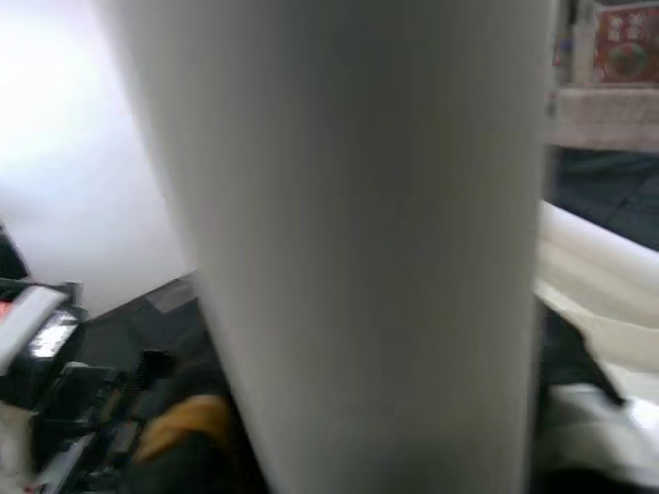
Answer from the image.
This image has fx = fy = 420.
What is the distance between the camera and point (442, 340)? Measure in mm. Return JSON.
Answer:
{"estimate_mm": 55}
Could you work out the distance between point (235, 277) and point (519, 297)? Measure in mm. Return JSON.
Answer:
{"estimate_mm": 39}
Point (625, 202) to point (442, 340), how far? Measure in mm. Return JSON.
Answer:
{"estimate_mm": 537}
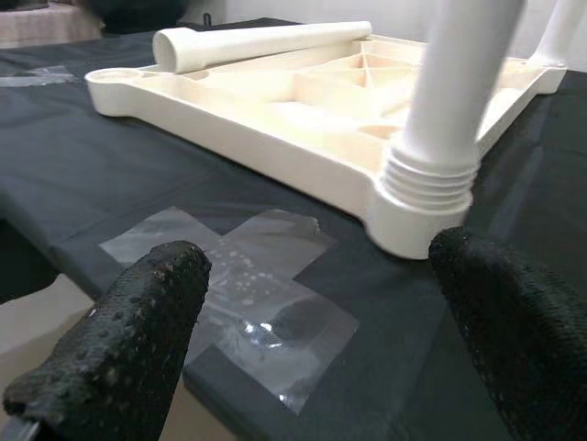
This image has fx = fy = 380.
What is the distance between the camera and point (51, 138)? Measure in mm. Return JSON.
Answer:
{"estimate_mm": 330}
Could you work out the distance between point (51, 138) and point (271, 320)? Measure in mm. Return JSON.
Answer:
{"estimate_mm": 286}
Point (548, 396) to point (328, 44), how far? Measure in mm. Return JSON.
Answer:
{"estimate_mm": 555}
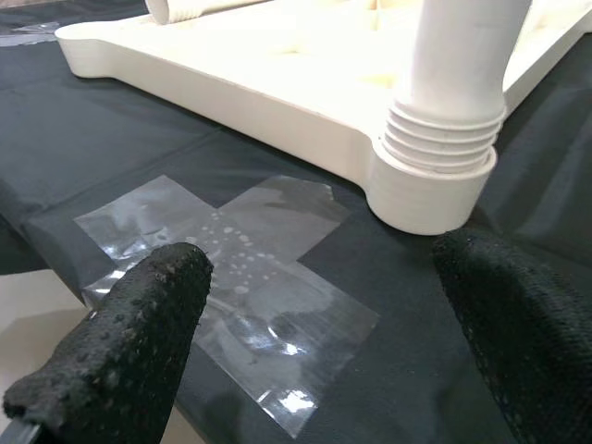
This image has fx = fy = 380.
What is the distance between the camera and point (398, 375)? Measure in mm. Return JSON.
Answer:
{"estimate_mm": 131}
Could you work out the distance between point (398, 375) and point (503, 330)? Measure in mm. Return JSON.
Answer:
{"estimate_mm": 67}
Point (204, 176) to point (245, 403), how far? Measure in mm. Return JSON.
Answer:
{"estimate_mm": 141}
